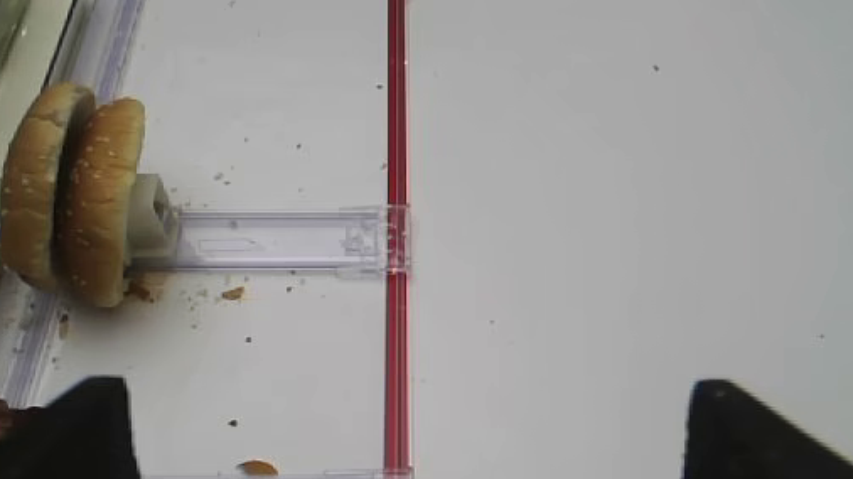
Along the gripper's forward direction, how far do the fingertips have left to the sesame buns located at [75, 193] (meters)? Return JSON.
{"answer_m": 0.212}

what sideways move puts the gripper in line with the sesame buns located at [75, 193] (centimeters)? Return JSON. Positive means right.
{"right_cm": -13.2}

